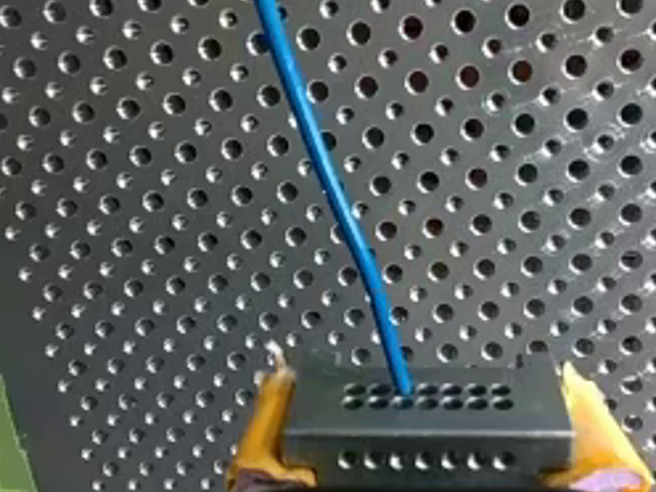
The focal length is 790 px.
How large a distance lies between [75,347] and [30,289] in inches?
1.34

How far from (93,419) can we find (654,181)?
29.0 cm

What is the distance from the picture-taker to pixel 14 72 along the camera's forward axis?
1.143 ft

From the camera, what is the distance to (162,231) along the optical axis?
362 millimetres

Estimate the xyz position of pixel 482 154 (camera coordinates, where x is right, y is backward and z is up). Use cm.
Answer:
(6.2, -31.6, 3.7)

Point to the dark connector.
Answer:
(427, 435)

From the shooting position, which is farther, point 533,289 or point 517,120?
point 533,289

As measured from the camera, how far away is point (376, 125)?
12.66 inches

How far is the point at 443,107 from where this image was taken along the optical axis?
31.6 centimetres

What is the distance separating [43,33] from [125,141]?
51 mm

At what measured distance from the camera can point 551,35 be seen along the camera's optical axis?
29.6cm

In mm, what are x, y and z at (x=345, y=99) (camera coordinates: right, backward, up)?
(7, -320, 58)

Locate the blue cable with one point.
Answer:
(326,173)

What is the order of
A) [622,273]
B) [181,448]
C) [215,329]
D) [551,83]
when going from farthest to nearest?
[181,448], [215,329], [622,273], [551,83]

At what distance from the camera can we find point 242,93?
12.96 inches

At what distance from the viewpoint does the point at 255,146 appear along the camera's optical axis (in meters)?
0.34

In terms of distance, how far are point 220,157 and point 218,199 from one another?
1.9cm

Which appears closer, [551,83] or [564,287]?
[551,83]

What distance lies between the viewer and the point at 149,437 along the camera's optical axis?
1.338 ft
